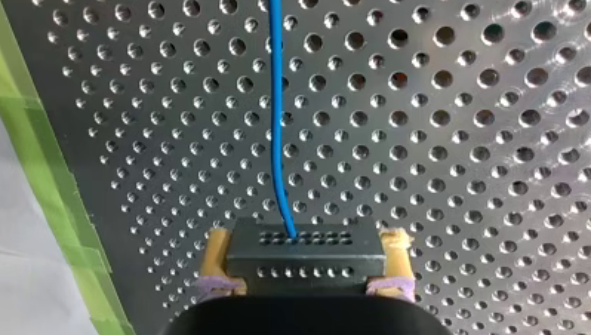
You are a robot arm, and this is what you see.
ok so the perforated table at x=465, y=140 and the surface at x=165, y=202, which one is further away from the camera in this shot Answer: The surface at x=165, y=202
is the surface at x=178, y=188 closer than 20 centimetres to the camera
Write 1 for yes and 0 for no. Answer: 0
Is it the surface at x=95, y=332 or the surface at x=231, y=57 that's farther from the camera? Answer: The surface at x=95, y=332
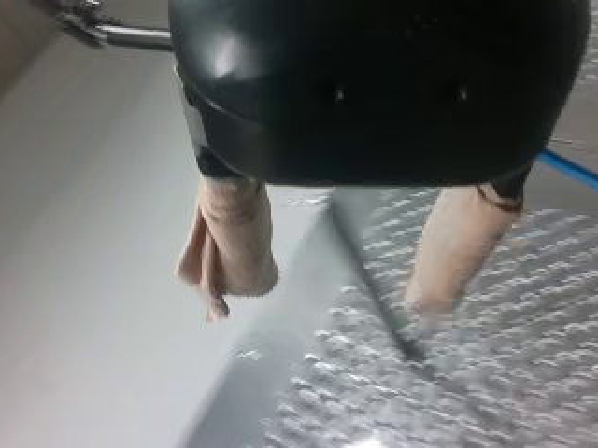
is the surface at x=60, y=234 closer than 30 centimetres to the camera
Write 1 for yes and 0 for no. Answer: 0
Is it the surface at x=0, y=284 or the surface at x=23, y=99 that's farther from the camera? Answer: The surface at x=23, y=99
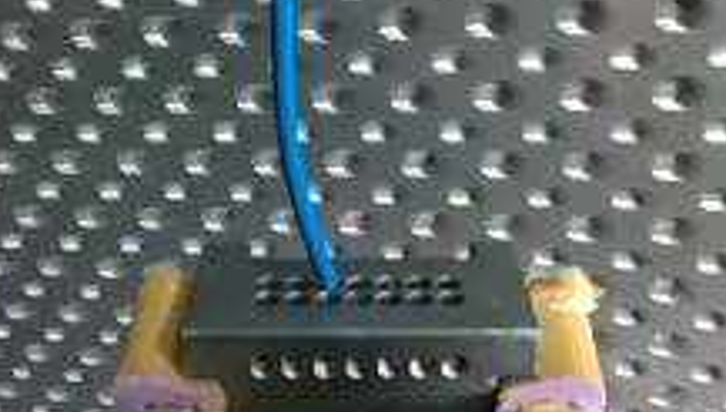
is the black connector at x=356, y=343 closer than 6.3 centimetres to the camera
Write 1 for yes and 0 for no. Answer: 0
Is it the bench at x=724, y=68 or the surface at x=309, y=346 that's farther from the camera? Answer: The bench at x=724, y=68
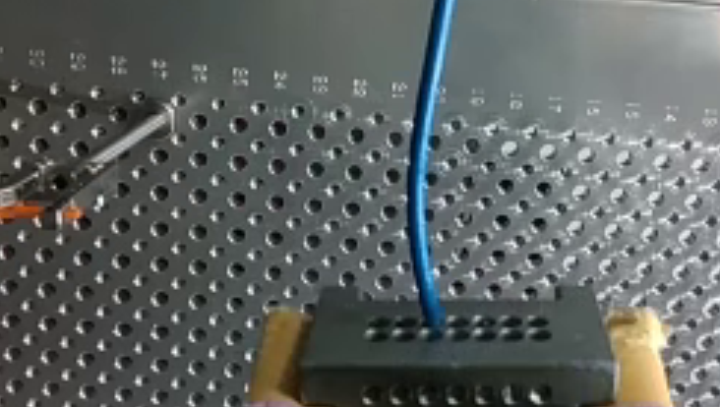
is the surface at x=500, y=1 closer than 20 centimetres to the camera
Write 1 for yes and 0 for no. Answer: 0
